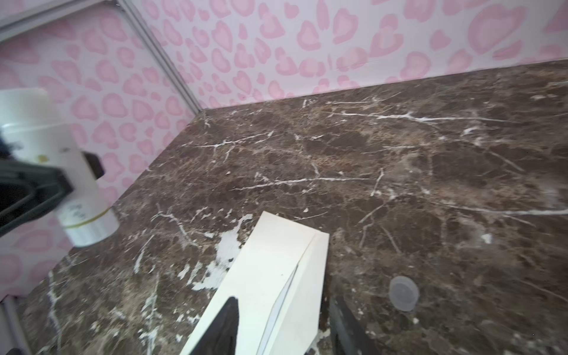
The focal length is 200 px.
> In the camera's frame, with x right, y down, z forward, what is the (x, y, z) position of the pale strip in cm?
(-0.1, 14.4, 25.7)
